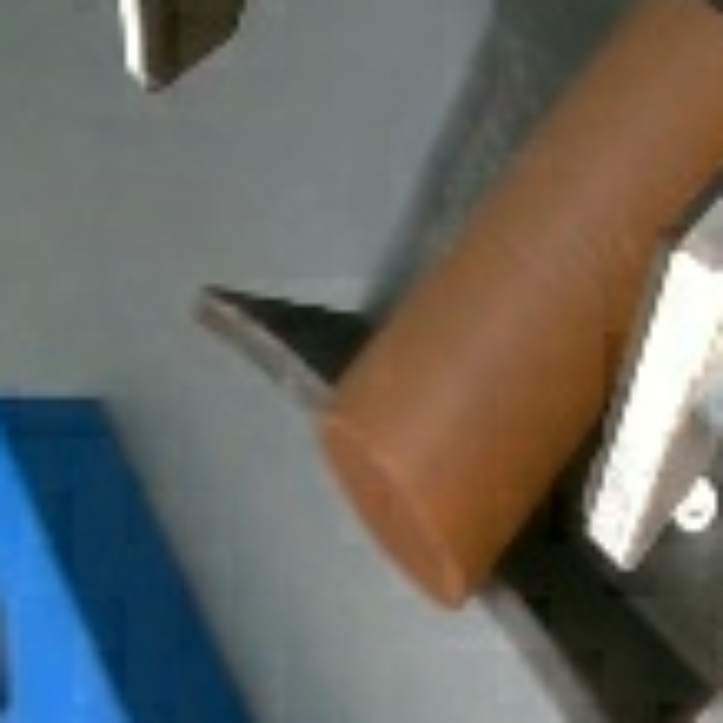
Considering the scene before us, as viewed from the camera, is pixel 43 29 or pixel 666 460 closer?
pixel 666 460

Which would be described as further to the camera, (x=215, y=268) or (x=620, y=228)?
(x=215, y=268)

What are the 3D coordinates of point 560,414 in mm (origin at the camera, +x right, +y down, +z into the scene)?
(37, 8, 197)

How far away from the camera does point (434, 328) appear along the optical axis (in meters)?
0.195

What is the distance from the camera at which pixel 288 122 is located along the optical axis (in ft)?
1.036

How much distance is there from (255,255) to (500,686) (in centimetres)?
12.2

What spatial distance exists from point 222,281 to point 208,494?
5.0 cm

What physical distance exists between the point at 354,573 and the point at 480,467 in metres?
0.118

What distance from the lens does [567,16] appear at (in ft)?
0.836

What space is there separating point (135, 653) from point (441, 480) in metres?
0.142

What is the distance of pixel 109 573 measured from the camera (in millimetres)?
305

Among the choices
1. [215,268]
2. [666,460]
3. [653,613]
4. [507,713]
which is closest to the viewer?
[666,460]

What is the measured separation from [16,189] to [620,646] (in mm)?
253

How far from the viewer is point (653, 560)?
249 millimetres

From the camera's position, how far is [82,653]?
28.4 cm

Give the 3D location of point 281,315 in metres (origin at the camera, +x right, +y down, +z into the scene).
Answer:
(-0.019, -0.008, 0.251)

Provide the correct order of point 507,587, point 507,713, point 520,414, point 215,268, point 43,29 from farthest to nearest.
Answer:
point 43,29
point 215,268
point 507,713
point 507,587
point 520,414

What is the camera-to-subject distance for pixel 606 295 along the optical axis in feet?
0.655

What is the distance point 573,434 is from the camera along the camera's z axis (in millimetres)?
202

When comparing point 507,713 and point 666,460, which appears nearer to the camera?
point 666,460

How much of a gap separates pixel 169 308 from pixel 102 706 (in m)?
0.102

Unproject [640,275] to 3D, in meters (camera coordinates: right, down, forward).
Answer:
(0.053, -0.012, 0.203)

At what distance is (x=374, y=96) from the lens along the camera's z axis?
0.986 feet
